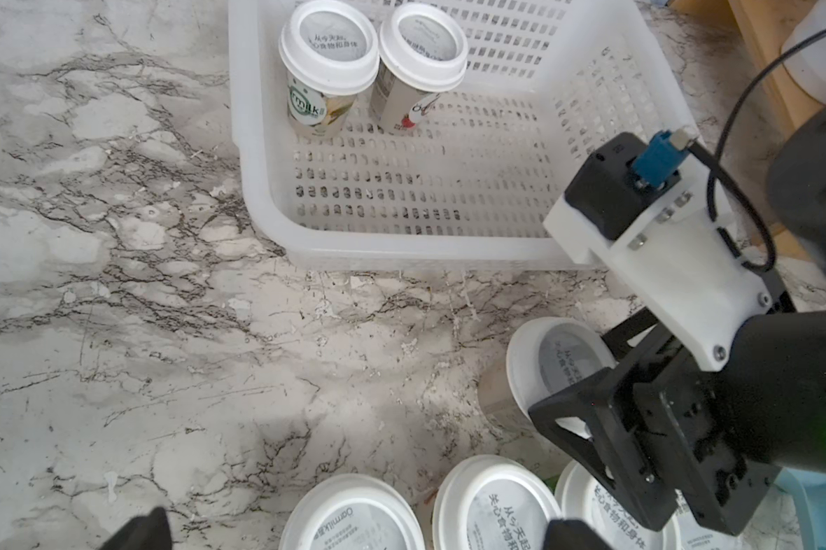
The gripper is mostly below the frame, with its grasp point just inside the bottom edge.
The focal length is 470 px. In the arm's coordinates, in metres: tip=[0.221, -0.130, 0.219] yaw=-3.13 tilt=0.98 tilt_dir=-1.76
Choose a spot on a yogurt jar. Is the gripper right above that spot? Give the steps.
Yogurt jar: at (327, 39)
Where the gripper would land: (254, 536)
Error right in the picture ≈ 0.017 m
Error up in the picture ≈ 0.297 m
Picture right, in the arm's axes = (cos(yaw), sin(yaw)) = (cos(-3.13), sin(-3.13)) = (-1.000, -0.012)
Picture up, in the arm's axes = (-sin(yaw), cos(yaw)) = (0.012, -1.000)
Move = error right × picture right + error up × picture up = 0.017 × (-1.000, -0.012) + 0.297 × (0.012, -1.000) = (-0.013, -0.297) m
New position = tip + move = (0.221, -0.130) + (-0.013, -0.297) = (0.208, -0.427) m
Length of the move = √((-0.013)² + (-0.297)²) = 0.297 m
Lined up (within 0.02 m)? 0.297 ≥ 0.02, so no
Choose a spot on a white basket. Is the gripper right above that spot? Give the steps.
White basket: at (439, 196)
Where the gripper would land: (254, 536)
Error right in the picture ≈ 0.135 m
Error up in the picture ≈ 0.241 m
Picture right, in the arm's axes = (cos(yaw), sin(yaw)) = (cos(-3.13), sin(-3.13)) = (-1.000, -0.012)
Picture up, in the arm's axes = (-sin(yaw), cos(yaw)) = (0.012, -1.000)
Move = error right × picture right + error up × picture up = 0.135 × (-1.000, -0.012) + 0.241 × (0.012, -1.000) = (-0.132, -0.243) m
New position = tip + move = (0.221, -0.130) + (-0.132, -0.243) = (0.089, -0.373) m
Length of the move = √((-0.132)² + (-0.243)²) = 0.277 m
Lined up (within 0.02 m)? 0.277 ≥ 0.02, so no
